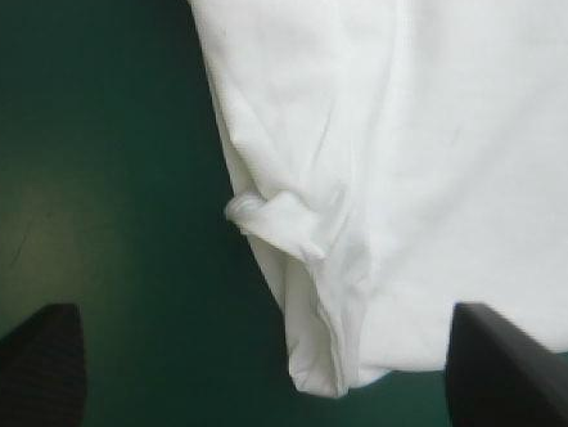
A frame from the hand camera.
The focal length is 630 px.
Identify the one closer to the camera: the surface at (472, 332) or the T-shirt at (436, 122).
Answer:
surface at (472, 332)
